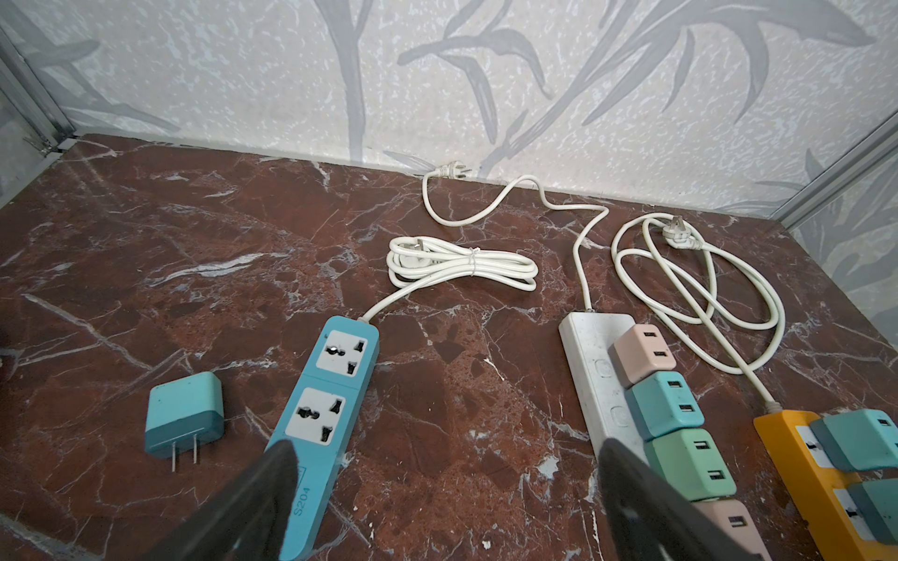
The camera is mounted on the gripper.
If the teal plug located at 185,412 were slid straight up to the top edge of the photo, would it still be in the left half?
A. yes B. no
A. yes
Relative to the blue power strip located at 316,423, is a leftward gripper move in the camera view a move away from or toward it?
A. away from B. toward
B. toward
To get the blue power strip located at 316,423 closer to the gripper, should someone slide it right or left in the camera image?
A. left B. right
B. right
